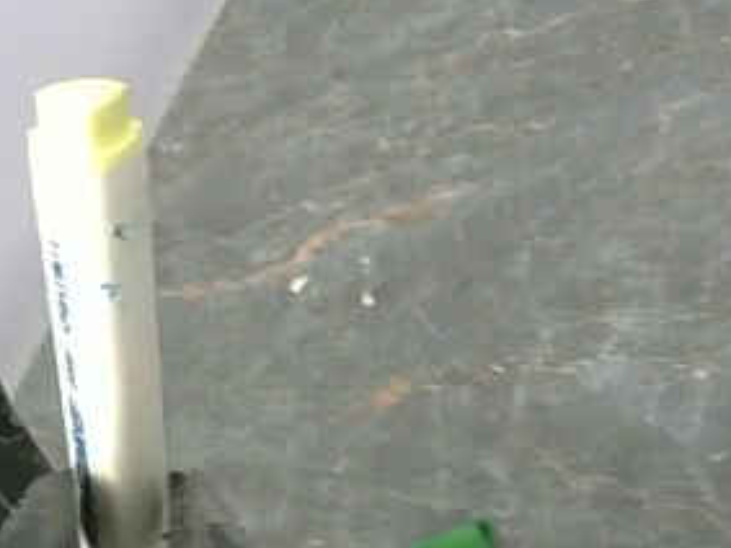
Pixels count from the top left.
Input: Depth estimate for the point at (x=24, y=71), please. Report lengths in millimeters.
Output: 732 mm
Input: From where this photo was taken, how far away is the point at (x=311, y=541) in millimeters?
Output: 471 mm
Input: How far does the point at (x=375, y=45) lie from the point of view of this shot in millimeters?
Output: 639 mm
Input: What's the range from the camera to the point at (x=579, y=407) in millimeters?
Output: 441 mm
